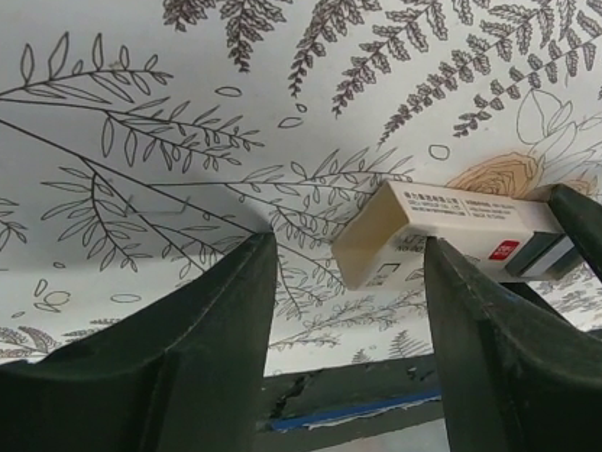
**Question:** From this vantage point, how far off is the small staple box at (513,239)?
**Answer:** Maybe 175 millimeters.

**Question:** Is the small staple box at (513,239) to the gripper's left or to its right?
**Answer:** Easy: right.

